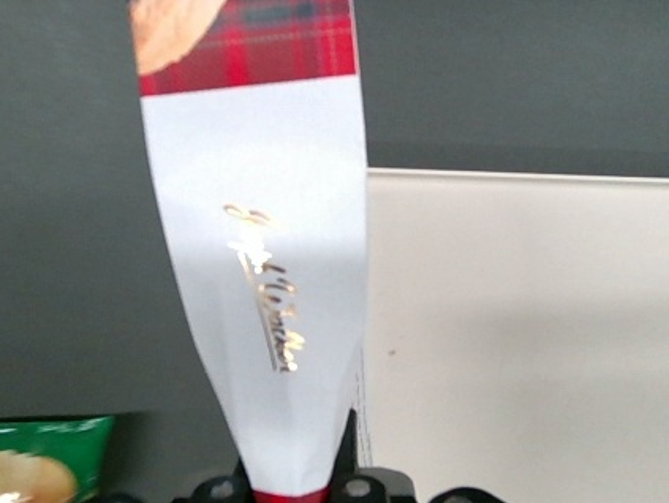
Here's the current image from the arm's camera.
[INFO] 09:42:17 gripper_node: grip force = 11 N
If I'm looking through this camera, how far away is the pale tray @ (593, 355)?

Maybe 45.8 centimeters.

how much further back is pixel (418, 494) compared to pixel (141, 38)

34.7 centimeters behind.

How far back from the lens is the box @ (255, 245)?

I'd estimate 11.3 centimeters.

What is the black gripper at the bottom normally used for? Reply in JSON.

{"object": "black gripper", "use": "grasping and holding objects"}

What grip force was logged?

11 N

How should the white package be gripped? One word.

Gently

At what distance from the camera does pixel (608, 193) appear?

Somewhere near 44.2 centimeters.

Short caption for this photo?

White package with gold script, held up close

